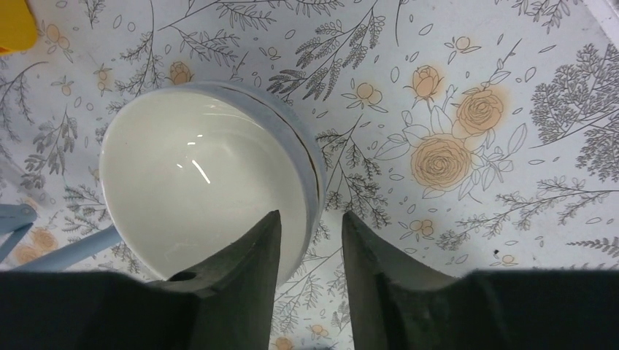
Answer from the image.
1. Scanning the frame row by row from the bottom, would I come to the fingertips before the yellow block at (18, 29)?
yes
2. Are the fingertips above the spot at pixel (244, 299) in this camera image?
yes
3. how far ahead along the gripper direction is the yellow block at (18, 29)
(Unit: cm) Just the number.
14.6
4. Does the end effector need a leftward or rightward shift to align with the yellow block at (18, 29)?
left
